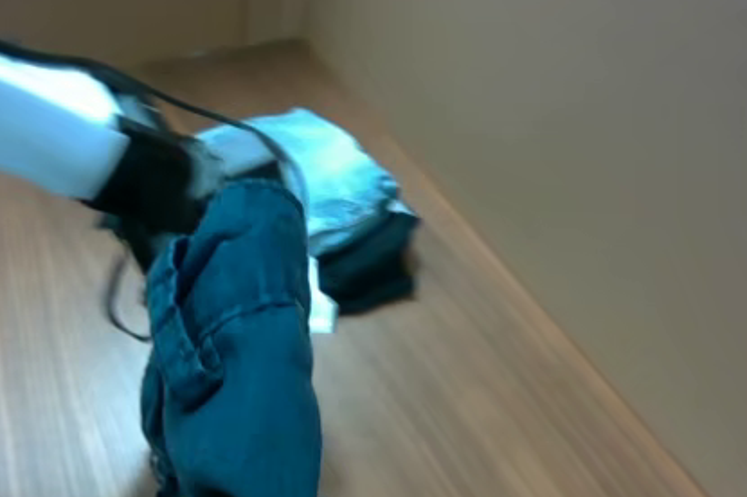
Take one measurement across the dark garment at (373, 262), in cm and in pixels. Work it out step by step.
Physical size ≈ 8.1 cm
Endpoints: (359, 238), (396, 298)
Size in pixels = √((396 - 359)² + (298 - 238)²) = 70 px
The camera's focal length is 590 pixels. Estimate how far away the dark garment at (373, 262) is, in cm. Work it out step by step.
Distance from the camera = focal length · physical size / size in pixels = 590 · 8.1 / 70 = 68.3 cm
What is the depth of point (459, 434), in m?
0.589
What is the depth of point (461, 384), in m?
0.625
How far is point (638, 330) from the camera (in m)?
0.590
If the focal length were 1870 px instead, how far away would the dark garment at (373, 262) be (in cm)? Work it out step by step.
Distance from the camera = focal length · physical size / size in pixels = 1870 · 8.1 / 70 = 216.4 cm
